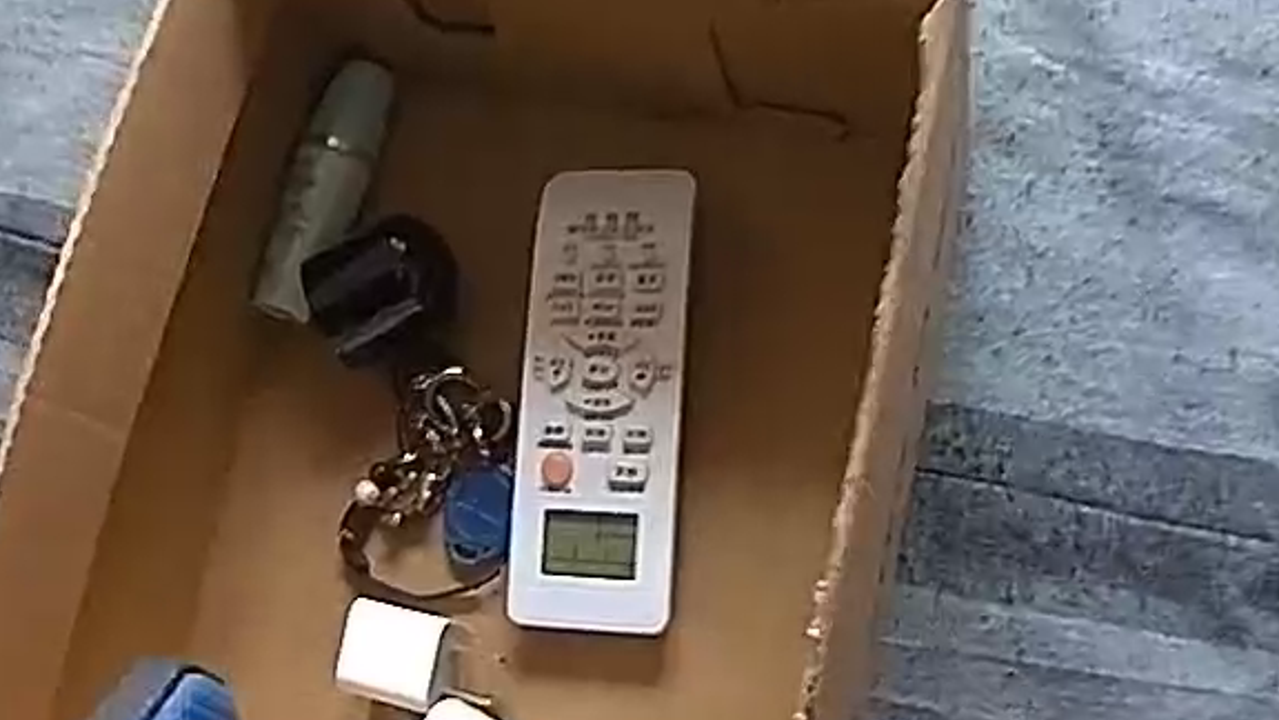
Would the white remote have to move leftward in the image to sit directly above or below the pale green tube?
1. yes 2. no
1. yes
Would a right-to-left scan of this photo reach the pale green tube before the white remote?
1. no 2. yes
1. no
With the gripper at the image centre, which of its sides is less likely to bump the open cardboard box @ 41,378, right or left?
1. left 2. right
2. right
